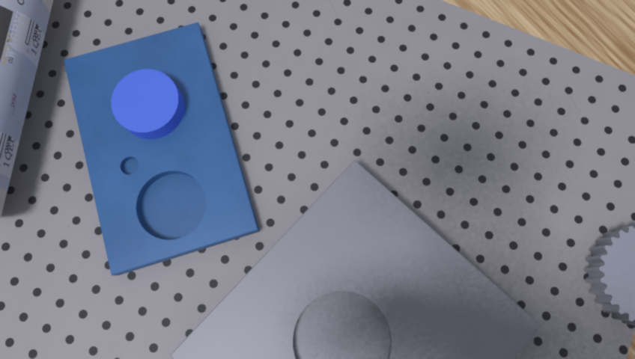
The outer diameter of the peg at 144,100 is 3.9cm.
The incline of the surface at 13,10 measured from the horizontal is 64°.
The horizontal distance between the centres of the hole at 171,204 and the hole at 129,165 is 3.5cm.
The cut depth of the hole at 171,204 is 0.8cm.
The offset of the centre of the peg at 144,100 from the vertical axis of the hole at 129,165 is 3.7cm.
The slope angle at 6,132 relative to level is 86°.
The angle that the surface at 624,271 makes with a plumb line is 90°.
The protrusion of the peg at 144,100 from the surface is 1.4cm.
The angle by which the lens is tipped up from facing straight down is 12°.
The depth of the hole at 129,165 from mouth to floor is 0.5cm.
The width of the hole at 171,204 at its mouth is 4.1cm.
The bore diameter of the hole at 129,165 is 1.1cm.
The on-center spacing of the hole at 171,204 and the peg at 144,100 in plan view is 6.1cm.
